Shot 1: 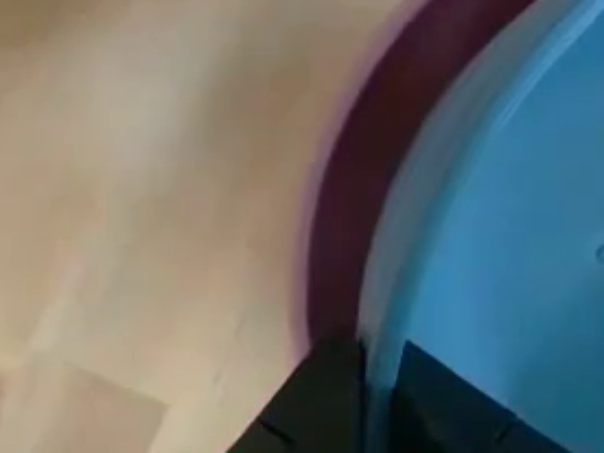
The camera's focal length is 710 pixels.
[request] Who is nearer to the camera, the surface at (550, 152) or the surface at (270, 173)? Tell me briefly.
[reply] The surface at (550, 152), it seems.
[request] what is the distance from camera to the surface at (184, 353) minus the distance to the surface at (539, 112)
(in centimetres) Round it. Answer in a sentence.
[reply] It's 9 cm farther away.
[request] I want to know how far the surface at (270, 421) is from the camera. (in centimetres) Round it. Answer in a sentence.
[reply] It's 7 cm away.
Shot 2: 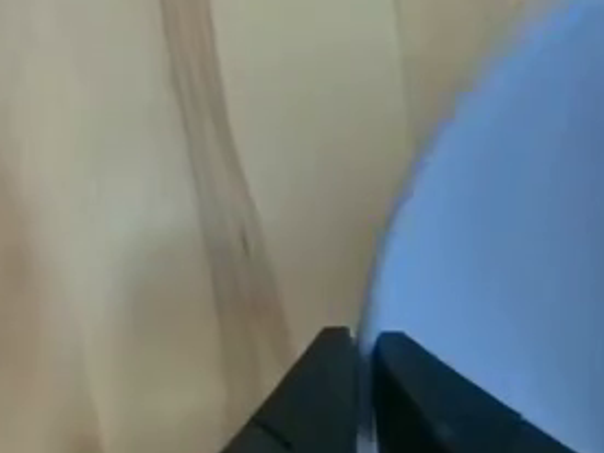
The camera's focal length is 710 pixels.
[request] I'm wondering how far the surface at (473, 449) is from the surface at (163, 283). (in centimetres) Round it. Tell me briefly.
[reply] ~12 cm
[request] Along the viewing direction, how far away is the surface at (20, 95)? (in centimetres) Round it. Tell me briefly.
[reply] 18 cm or so.
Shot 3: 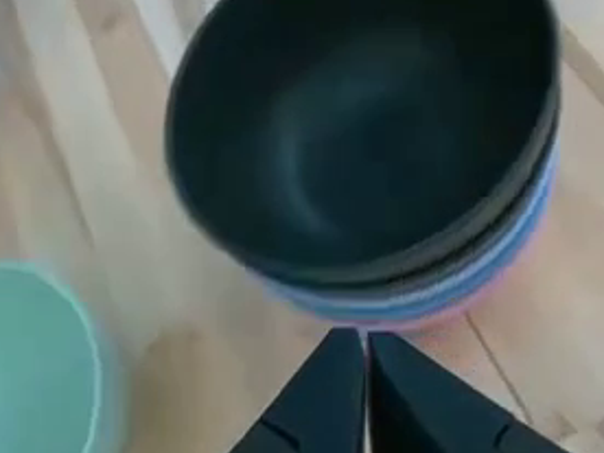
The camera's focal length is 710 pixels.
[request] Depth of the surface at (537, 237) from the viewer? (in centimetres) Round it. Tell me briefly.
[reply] Maybe 36 cm.
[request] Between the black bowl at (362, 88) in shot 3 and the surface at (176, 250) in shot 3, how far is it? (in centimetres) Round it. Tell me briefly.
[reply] Best guess: 17 cm.
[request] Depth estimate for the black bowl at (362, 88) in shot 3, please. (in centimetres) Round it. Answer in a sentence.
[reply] It's about 31 cm away.
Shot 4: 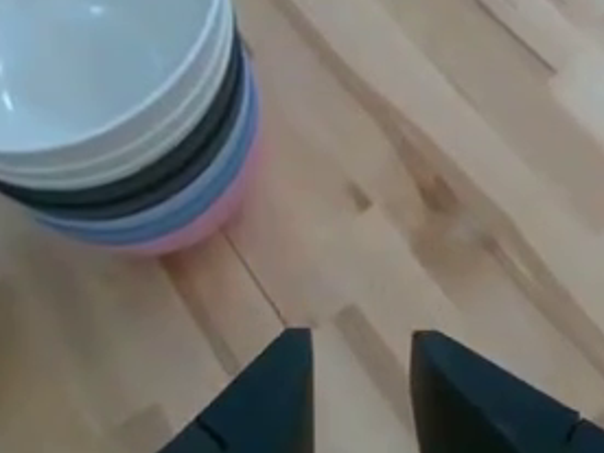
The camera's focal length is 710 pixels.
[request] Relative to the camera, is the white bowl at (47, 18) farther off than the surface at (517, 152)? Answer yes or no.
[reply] no
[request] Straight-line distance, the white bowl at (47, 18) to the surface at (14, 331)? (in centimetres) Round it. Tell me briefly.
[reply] Looks like 20 cm.
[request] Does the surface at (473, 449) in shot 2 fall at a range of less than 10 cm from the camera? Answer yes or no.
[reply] yes
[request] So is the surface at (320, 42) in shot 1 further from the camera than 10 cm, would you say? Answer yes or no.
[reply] yes
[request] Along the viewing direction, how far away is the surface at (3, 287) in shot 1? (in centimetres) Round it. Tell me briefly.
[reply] Estimated at 19 cm.
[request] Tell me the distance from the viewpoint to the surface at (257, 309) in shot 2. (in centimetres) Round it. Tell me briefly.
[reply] About 18 cm from the camera.
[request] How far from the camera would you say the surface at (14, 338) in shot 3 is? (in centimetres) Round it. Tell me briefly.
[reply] 39 cm from the camera.
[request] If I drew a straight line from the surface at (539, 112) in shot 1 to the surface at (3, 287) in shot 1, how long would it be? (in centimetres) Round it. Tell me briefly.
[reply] Best guess: 15 cm.
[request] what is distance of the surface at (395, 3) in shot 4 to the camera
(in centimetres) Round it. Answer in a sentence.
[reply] The depth is 50 cm.
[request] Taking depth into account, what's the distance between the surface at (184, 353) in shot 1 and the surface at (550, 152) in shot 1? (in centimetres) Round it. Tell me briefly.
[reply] Somewhere around 12 cm.
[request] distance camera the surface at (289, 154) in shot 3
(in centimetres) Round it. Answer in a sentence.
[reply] I'd say 31 cm.
